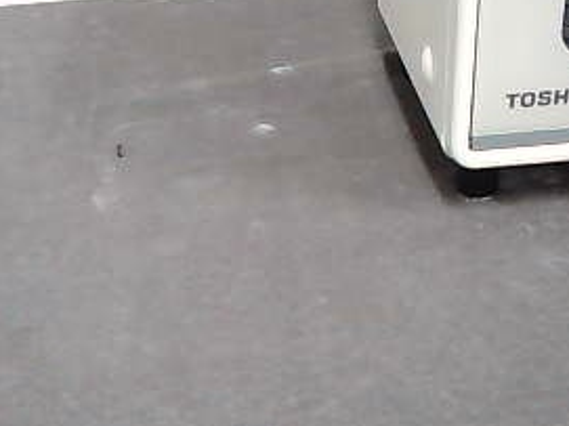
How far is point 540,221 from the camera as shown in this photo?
0.41 metres

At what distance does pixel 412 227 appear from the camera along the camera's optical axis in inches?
16.30

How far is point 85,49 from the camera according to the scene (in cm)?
63.4

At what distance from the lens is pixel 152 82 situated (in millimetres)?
575

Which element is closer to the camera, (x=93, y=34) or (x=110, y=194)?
(x=110, y=194)

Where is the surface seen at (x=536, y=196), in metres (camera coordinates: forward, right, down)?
(0.430, 0.112, -0.007)

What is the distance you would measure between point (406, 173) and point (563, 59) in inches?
3.88

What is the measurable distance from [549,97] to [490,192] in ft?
0.19

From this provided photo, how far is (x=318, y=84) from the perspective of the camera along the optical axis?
557 millimetres

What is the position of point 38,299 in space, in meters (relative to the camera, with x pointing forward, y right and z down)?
(0.378, -0.099, 0.035)

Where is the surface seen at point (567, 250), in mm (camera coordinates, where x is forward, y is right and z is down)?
(391, 114, 16)

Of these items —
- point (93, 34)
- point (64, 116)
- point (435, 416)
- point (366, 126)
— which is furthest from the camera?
point (93, 34)

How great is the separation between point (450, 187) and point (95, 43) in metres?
0.30

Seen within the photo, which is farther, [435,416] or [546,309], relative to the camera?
[546,309]

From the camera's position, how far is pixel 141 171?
1.558 feet

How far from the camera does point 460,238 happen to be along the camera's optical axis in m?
0.40

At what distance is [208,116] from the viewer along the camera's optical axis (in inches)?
20.76

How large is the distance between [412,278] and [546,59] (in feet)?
0.33

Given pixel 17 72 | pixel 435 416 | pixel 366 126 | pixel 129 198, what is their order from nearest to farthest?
pixel 435 416
pixel 129 198
pixel 366 126
pixel 17 72

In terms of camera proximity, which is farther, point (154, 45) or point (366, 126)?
point (154, 45)

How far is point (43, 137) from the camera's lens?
516 mm

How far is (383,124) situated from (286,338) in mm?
190

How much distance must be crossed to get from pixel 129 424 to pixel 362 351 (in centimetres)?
8.7
